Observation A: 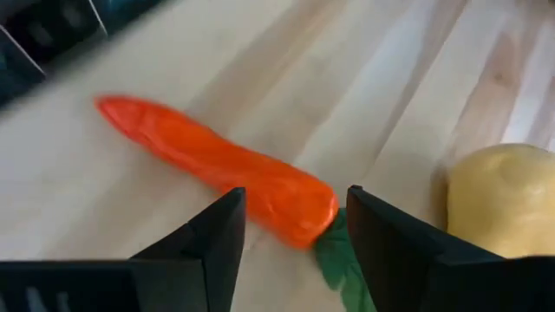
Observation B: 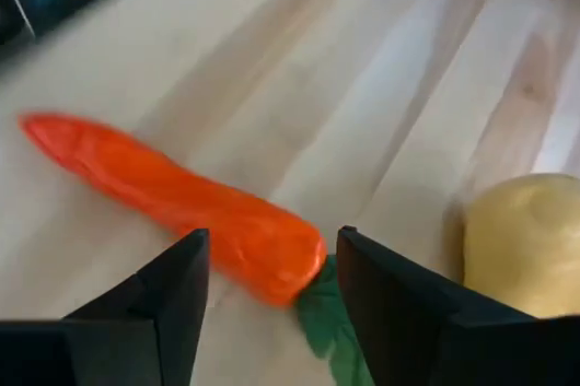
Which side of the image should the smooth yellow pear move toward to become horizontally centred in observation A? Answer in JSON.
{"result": "left"}

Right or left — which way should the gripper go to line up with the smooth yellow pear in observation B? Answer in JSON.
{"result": "right"}

